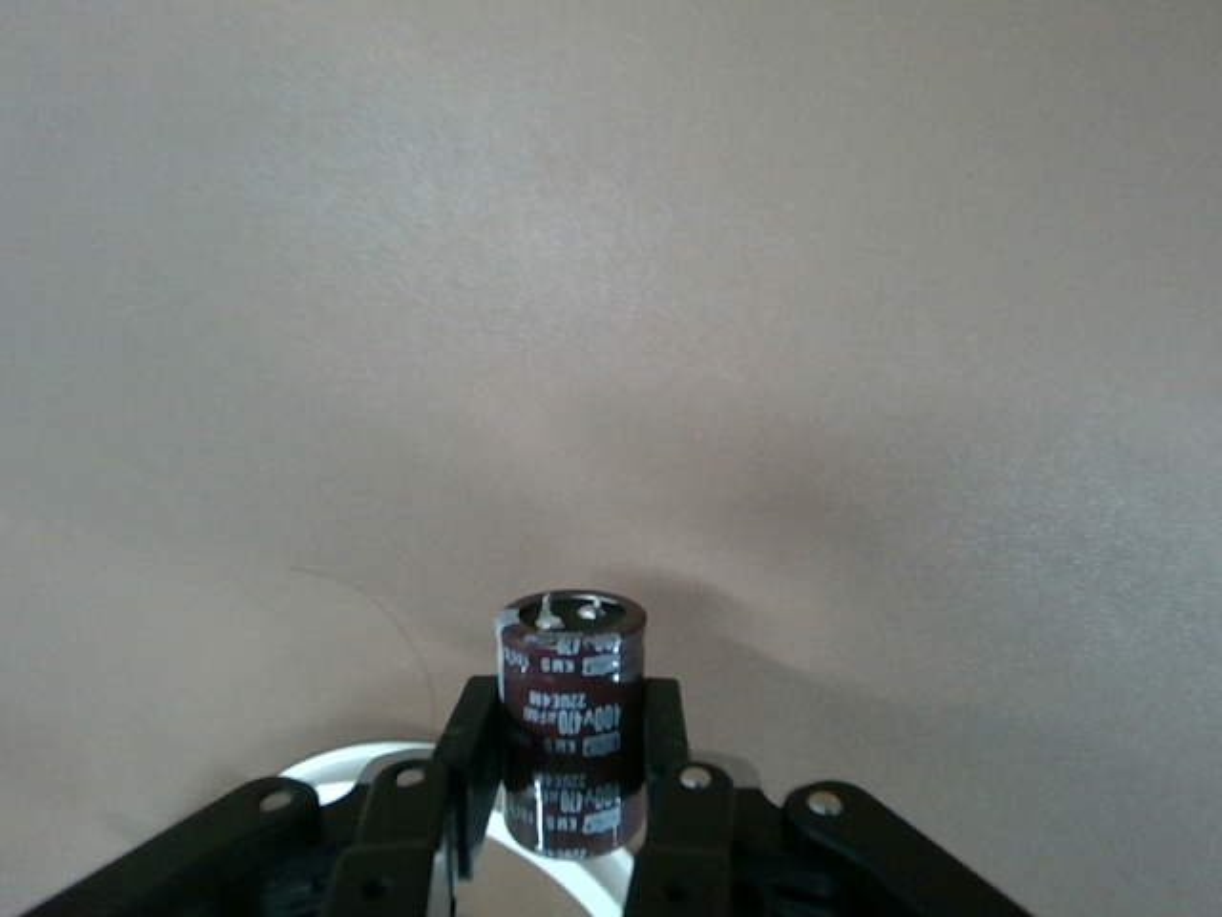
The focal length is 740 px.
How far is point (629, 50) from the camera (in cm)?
18.4
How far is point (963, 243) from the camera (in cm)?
18.0
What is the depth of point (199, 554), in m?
0.222
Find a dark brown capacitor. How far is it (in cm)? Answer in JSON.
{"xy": [571, 698], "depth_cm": 13.8}
